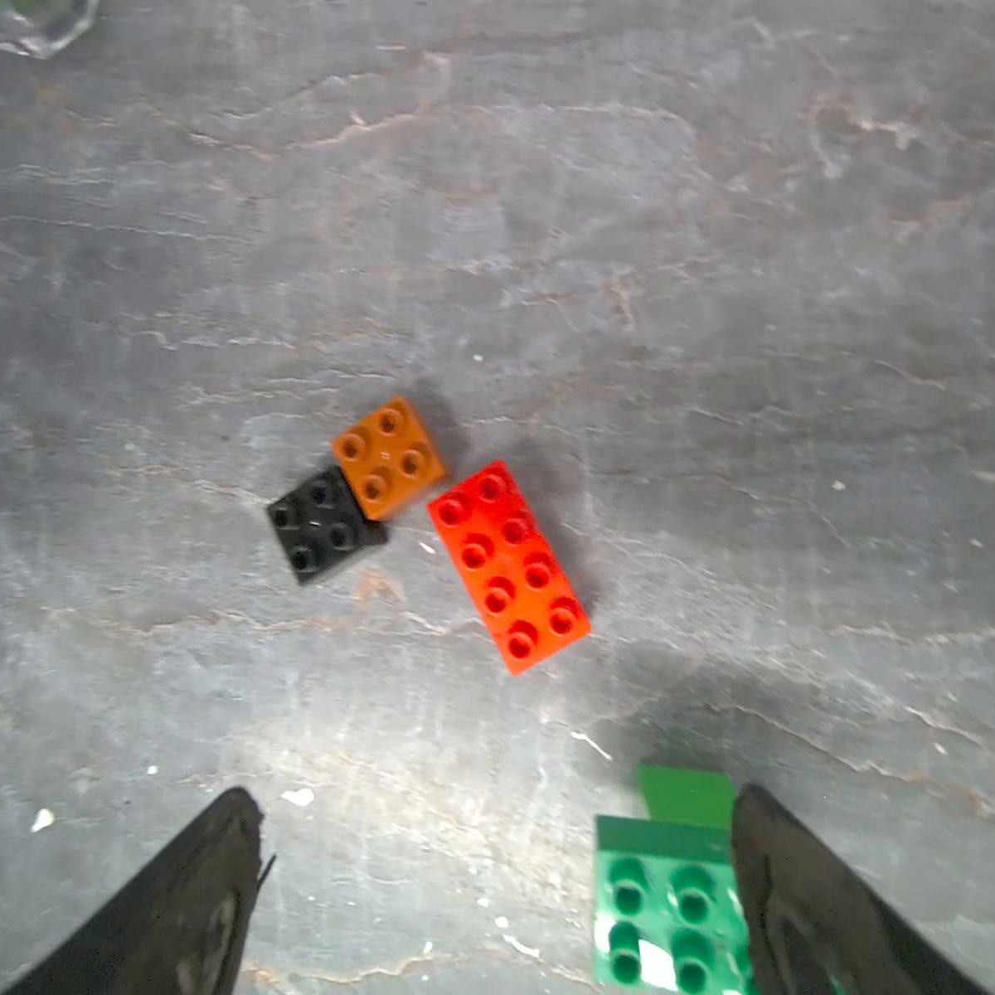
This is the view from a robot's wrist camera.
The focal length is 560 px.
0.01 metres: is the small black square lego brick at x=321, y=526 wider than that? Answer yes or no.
Yes.

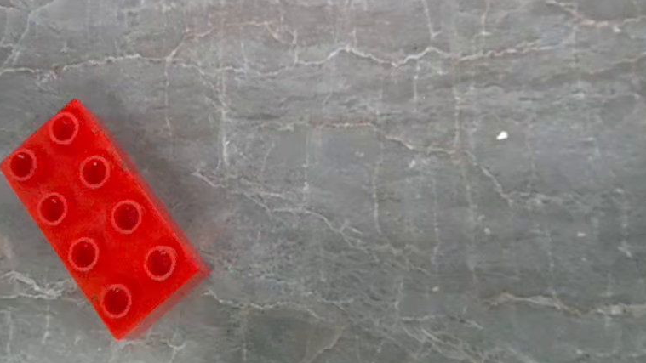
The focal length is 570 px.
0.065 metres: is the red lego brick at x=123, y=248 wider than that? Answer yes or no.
No.

